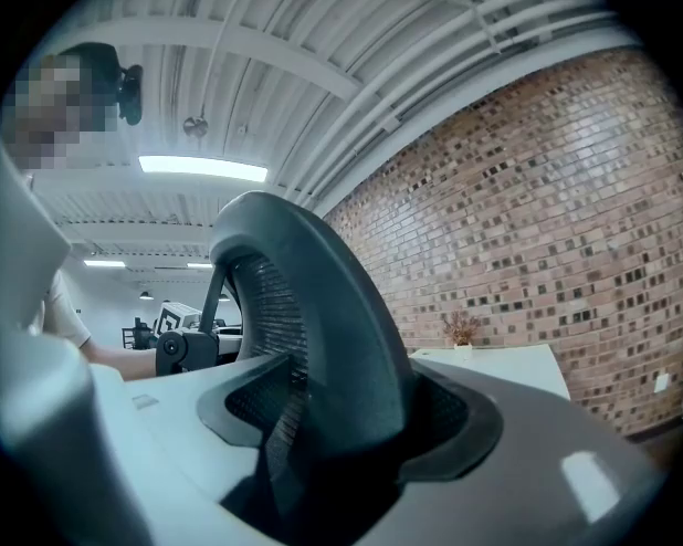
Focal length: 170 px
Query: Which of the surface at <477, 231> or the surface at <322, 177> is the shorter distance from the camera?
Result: The surface at <477, 231>.
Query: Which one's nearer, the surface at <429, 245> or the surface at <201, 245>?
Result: The surface at <429, 245>.
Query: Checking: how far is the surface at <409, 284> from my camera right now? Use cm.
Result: About 118.6 centimeters.
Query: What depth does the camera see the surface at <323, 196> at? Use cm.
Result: About 222.8 centimeters.
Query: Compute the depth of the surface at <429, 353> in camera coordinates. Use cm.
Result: About 94.7 centimeters.
